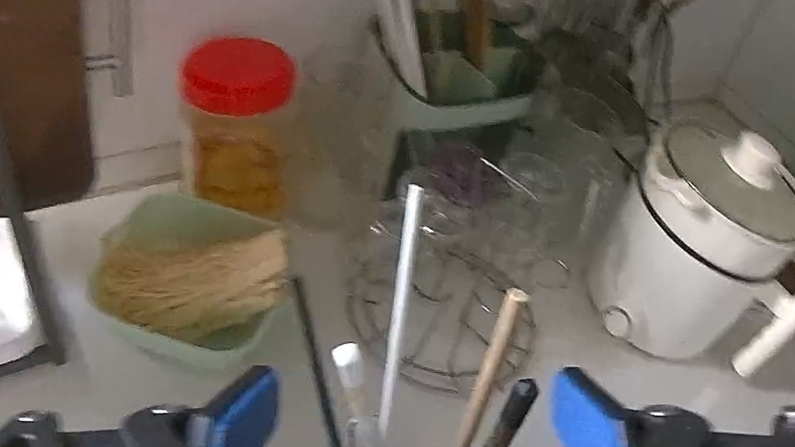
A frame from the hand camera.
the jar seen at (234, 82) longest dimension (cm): 14.2
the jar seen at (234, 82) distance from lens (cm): 43.5
